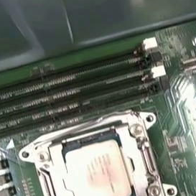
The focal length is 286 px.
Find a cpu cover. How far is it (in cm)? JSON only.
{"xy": [130, 137], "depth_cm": 20.4}
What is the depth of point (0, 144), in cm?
20.6
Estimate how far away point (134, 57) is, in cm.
20.9
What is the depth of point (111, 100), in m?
0.208
